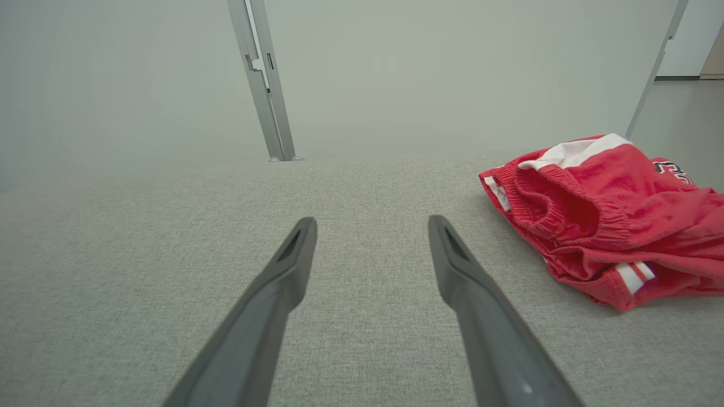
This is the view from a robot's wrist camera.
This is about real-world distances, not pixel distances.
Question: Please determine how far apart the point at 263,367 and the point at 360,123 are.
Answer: 721 millimeters

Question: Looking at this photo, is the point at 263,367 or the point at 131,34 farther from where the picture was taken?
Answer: the point at 131,34

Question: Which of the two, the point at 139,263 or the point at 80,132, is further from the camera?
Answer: the point at 80,132

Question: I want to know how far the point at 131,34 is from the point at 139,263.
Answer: 661 millimeters

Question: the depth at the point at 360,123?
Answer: 739 millimeters

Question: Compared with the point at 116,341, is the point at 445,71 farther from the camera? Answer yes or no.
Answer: yes

